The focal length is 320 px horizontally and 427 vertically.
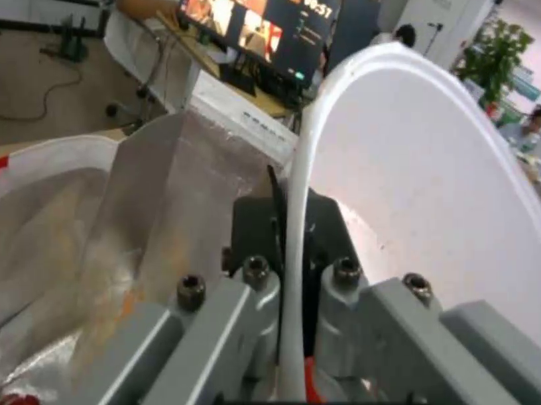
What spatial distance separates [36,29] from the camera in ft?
8.36

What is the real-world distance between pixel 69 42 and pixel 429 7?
15.224ft

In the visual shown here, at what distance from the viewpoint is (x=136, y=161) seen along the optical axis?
33.2 centimetres

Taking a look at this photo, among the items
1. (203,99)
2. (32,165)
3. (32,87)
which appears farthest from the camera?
(32,87)

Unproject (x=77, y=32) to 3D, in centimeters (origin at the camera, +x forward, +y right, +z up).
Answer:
(275.8, -171.9, 114.1)

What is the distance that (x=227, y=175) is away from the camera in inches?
15.32

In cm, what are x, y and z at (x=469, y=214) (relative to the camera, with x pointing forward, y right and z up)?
(22.7, 13.4, -0.6)

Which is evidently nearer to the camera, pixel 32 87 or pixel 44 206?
pixel 44 206

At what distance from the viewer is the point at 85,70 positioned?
256.4cm

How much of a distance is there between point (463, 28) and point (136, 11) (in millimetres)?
4512

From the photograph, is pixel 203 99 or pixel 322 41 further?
pixel 322 41

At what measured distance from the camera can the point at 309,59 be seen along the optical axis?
140.4 cm

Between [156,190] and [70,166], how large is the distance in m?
0.12

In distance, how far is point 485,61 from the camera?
445.4 centimetres

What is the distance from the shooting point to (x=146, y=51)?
177.2cm

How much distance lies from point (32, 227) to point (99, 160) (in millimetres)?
70

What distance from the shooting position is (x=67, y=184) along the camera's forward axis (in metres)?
0.27

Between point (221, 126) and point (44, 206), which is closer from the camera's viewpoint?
point (44, 206)

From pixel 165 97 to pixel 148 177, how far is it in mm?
1542

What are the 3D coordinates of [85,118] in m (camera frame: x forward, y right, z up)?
(2.196, -1.305, 0.445)

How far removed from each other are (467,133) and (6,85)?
2676mm

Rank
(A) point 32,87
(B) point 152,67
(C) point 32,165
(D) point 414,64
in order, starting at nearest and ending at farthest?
(D) point 414,64
(C) point 32,165
(B) point 152,67
(A) point 32,87

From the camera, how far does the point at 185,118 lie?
1.201ft
